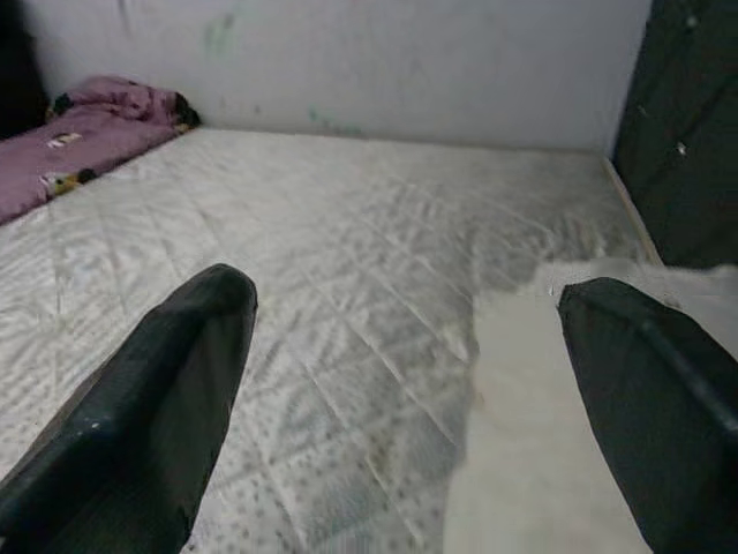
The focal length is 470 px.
distance camera pixel column 69, row 252
In centimeters, please. -> around 88.2 cm
Could you estimate how far pixel column 45, row 307 is from the camera? In centimeters, please. -> around 74.2 cm
Based on this photo, what's the distance between pixel column 193, row 331 and pixel column 438, row 181? In centimeters, please. -> around 108.4 cm
Which object has the greater depth, pixel column 193, row 331 or pixel column 667, row 292? -> pixel column 667, row 292
